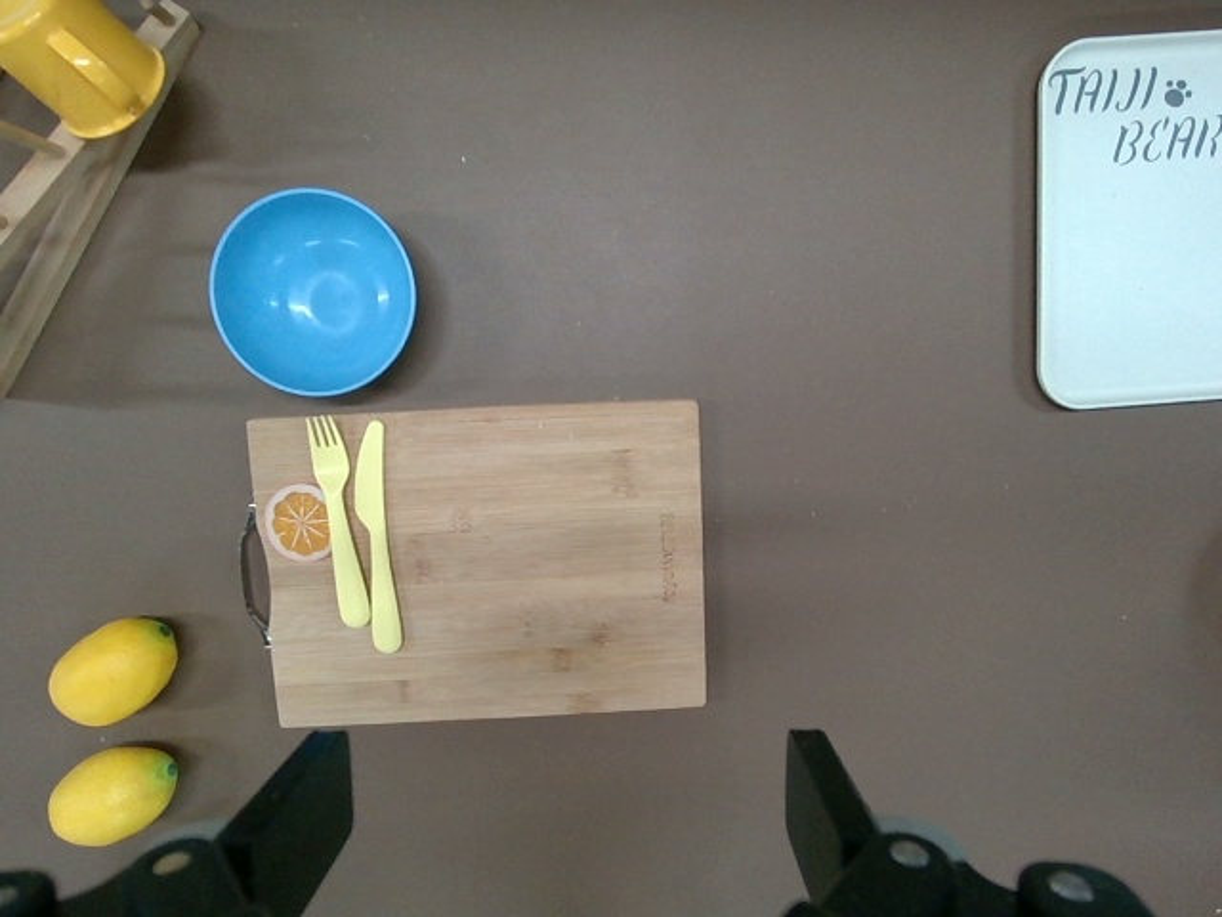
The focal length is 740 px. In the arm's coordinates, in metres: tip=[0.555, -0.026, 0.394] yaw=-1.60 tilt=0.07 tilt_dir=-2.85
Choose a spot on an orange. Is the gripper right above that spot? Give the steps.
Orange: at (298, 533)
Going straight down, the gripper lands at: (591, 468)
Gap right in the image ≈ -0.215 m
Gap up in the image ≈ -0.042 m
Image right, in the arm's axes = (cos(yaw), sin(yaw)) = (cos(-1.60), sin(-1.60)) = (-0.029, -1.000)
Image up, in the arm's axes = (-sin(yaw), cos(yaw)) = (1.000, -0.029)
Move = gap right * image right + gap up * image up = -0.215 * (-0.029, -1.000) + (-0.042) * (1.000, -0.029) = (-0.036, 0.216) m
Target = tip + move = (0.555, -0.026) + (-0.036, 0.216) = (0.519, 0.190) m
Length of the move = sqrt((-0.036)^2 + 0.216^2) = 0.219 m
Lined up (within 0.02 m)? 0.219 >= 0.02, so no
